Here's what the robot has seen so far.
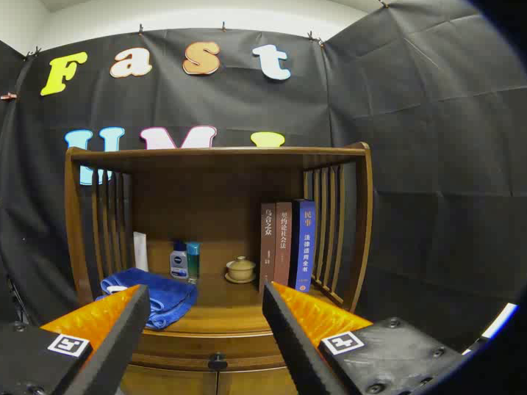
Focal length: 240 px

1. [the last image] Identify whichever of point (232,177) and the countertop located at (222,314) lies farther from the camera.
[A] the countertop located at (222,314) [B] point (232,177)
B
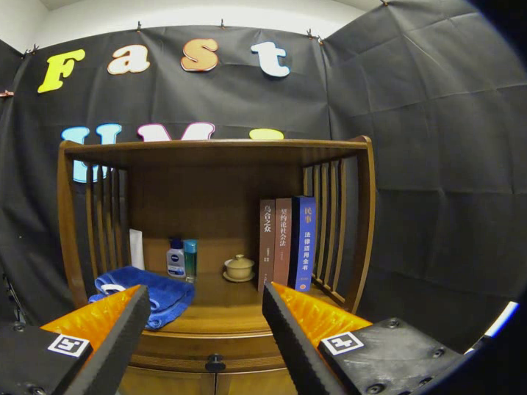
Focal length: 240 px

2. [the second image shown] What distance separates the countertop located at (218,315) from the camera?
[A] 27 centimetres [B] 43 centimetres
B
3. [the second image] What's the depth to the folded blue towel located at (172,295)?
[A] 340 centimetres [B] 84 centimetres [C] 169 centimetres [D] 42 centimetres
D
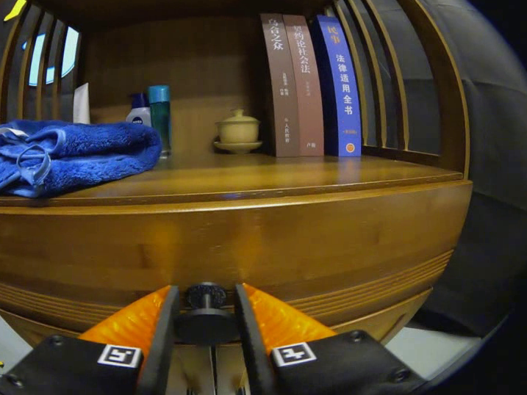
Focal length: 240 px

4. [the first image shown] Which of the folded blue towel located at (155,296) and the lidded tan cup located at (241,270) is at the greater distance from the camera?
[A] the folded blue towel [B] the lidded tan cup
B
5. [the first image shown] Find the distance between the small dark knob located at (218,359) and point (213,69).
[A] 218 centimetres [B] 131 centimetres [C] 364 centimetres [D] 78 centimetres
B
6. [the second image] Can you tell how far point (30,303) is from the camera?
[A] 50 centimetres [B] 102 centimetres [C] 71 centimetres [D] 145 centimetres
C
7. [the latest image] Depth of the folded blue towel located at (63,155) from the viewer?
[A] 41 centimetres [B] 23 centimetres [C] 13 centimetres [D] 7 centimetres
C
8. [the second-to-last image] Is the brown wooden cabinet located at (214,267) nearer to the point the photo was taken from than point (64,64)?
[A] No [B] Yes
B
